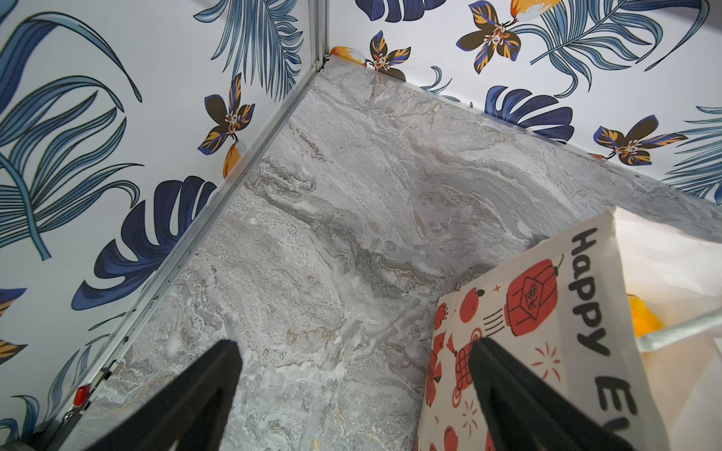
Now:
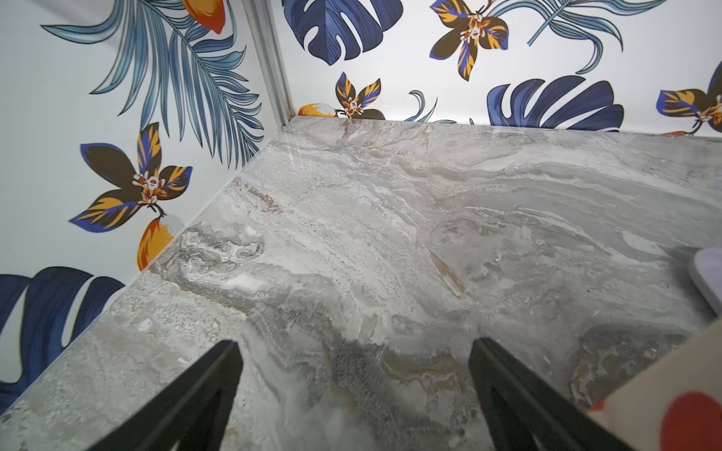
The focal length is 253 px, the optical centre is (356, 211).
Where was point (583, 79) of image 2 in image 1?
[557, 101]
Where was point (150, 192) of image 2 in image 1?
[232, 125]
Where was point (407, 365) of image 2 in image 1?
[390, 264]
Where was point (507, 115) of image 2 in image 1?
[498, 108]
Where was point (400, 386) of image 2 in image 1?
[385, 272]
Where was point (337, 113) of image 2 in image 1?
[367, 62]
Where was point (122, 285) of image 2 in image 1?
[215, 187]
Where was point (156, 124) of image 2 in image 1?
[240, 74]
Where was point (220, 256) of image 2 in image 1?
[289, 186]
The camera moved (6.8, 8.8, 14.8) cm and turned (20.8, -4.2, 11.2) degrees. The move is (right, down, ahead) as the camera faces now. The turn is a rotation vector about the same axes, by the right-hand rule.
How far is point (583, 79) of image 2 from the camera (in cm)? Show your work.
In image 1: (557, 101)
Lens distortion: small, but non-square pixels can throw off triangulation
Depth ≈ 36.9 cm
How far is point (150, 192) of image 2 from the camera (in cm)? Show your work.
In image 1: (232, 125)
Lens distortion: small
Without the rotation = (232, 125) rotated by (-20.8, 4.2, -11.2) degrees = (254, 242)
Parallax in x = 254 − 150 = 104 px
Pixels from centre = 254 − 356 = -102 px
Depth = (focal length × move right − pixels from centre × move ahead) ÷ parallax = (253 × 6.8 − (-102) × 14.8) ÷ 104 = (1720.4 − (-1509.6)) ÷ 104 = 3230 ÷ 104 = 31.1 cm
